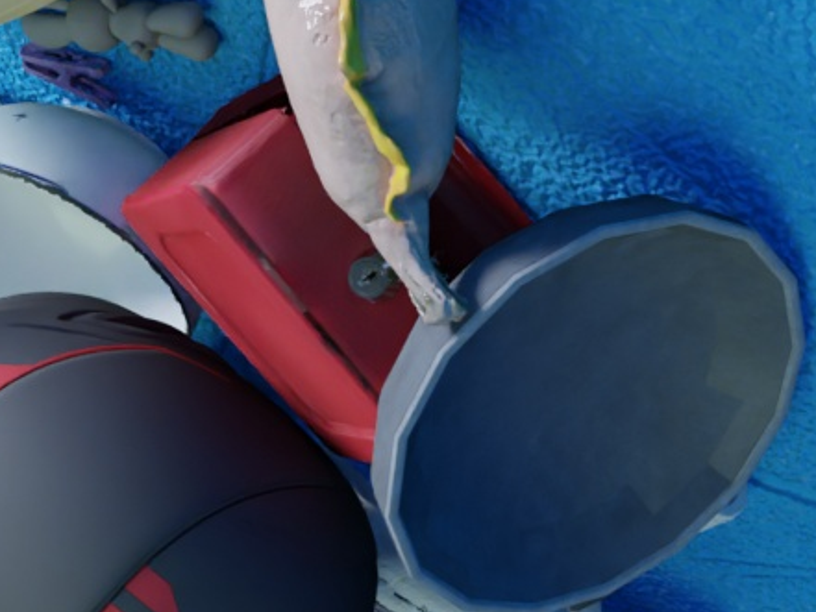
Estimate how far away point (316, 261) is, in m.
0.649
